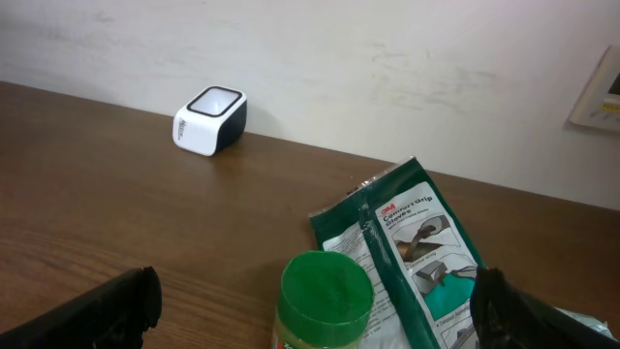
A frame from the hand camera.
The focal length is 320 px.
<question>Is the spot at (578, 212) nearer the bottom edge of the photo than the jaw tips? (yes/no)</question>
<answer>No</answer>
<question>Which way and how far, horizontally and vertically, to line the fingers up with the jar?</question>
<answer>Right: 1.2 centimetres; down: 8.9 centimetres</answer>
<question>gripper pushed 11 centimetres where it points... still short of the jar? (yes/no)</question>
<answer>No</answer>
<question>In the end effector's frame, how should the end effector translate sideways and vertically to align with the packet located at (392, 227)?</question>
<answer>Right: 7.9 centimetres; down: 9.6 centimetres</answer>
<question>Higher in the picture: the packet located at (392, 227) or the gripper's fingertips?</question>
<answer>The packet located at (392, 227)</answer>
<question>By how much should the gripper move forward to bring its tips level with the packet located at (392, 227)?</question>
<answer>17.5 centimetres</answer>
